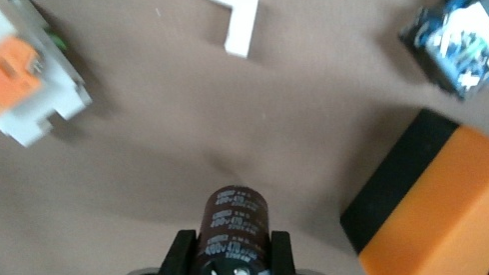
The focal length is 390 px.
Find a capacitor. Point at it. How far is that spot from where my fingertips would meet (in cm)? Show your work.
Where the fingertips would meet: at (232, 267), depth ≈ 16.4 cm
Capacitor: at (232, 243), depth ≈ 13.6 cm
Ahead = object depth − fingertip depth = 13.6 − 16.4 = -2.8 cm
Right of the fingertips ≈ 0.2 cm
Down from the fingertips ≈ -1.9 cm
Distance = √(ahead² + right² + down²) = √((-2.8)² + 0.2² + (-1.9)²) = 3.4 cm
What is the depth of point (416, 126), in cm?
18.6
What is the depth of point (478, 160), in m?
0.143
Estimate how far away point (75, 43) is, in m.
0.166
